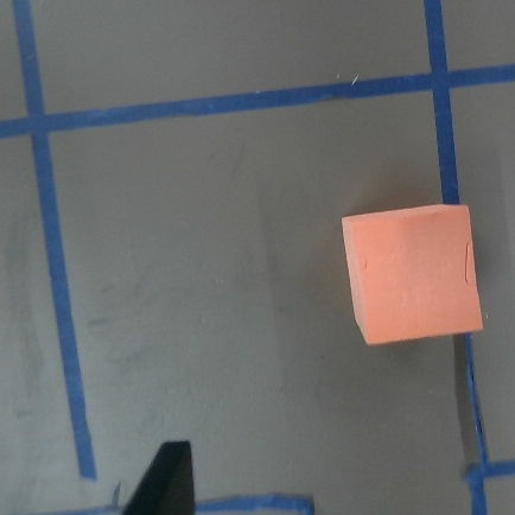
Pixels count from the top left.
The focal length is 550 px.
To touch the orange block, the robot must shift its gripper 1.3in to the right, 1.8in up and 4.4in forward.
